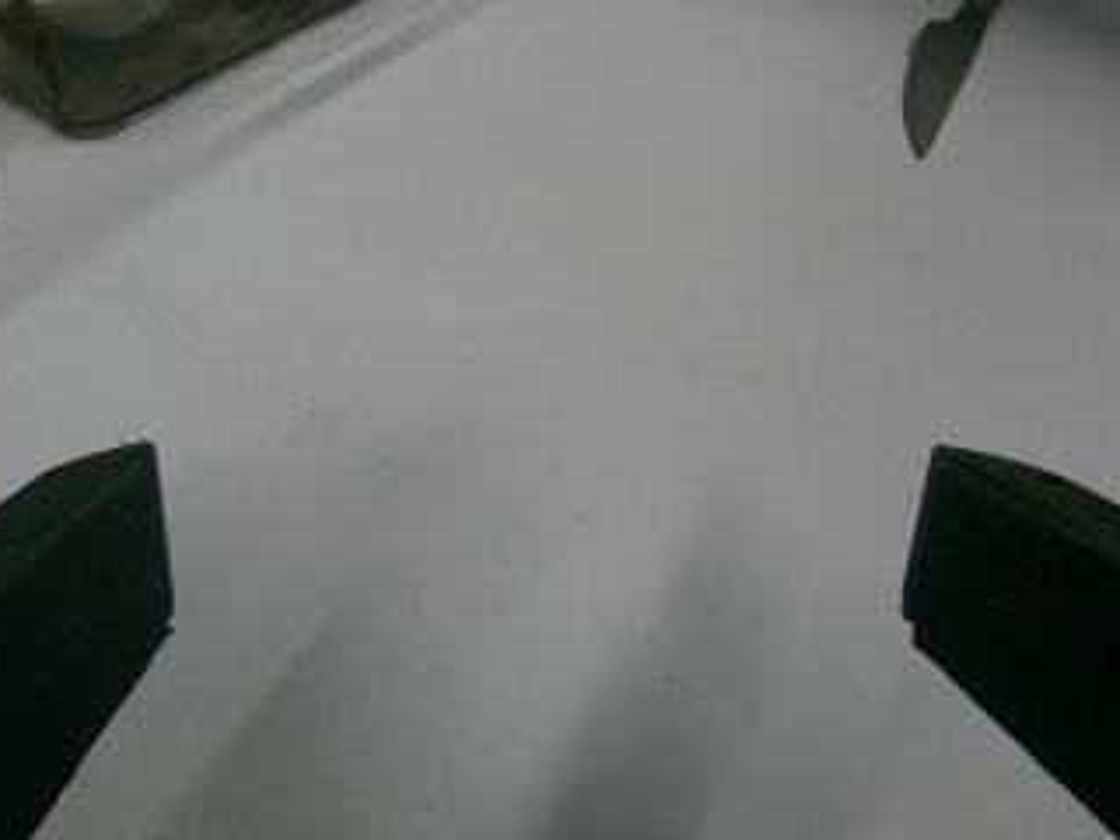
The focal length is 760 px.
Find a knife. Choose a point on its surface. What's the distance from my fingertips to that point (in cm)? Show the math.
Where the fingertips would meet: pixel (533, 469), depth: about 11.4 cm
Knife: pixel (946, 43), depth: about 28.8 cm
Ahead = object depth - fingertip depth = 28.8 - 11.4 = 17.4 cm
Right of the fingertips: about 17.3 cm
Down from the fingertips: about -15.1 cm
Total distance = sqrt(ahead^2 + right^2 + down^2) = sqrt(17.4^2 + 17.3^2 + (-15.1)^2) = 28.8 cm
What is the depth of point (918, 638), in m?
0.09
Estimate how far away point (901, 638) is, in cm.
13.6
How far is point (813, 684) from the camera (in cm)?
12.9
